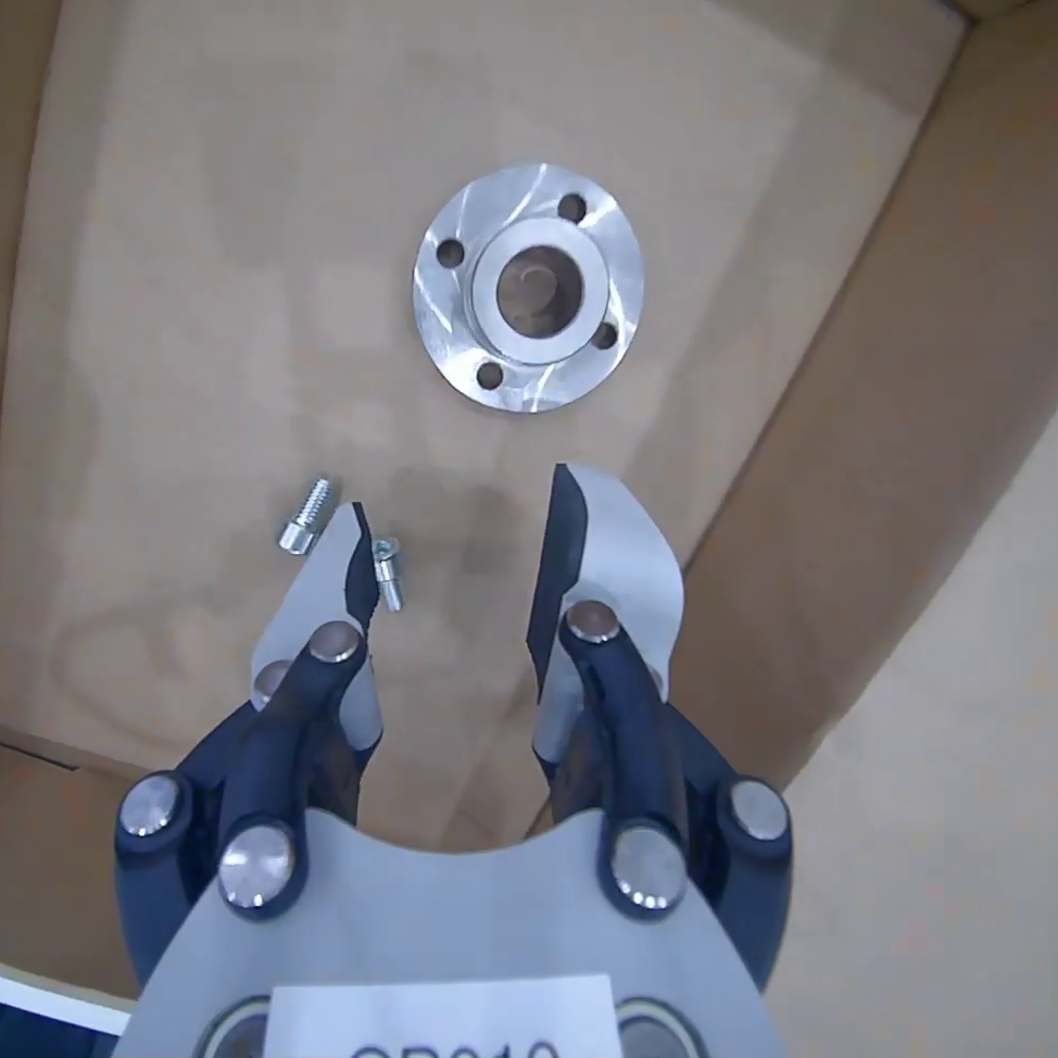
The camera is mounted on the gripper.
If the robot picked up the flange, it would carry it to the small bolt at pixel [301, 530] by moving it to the left in the frame.
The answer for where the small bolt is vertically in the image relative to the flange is down.
